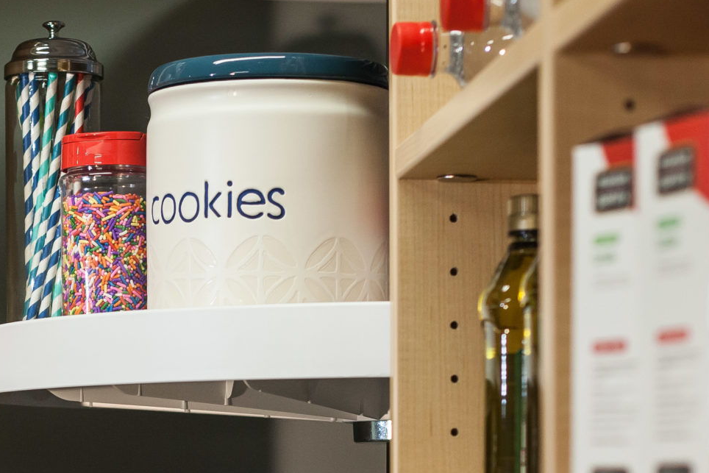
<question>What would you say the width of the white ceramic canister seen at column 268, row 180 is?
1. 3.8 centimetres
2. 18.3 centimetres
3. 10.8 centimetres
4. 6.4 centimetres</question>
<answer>2</answer>
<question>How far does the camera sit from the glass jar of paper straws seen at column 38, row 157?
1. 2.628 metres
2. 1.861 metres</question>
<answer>2</answer>
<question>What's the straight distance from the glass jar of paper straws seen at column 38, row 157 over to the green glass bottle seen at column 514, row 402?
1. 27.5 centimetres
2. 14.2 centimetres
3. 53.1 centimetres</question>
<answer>3</answer>
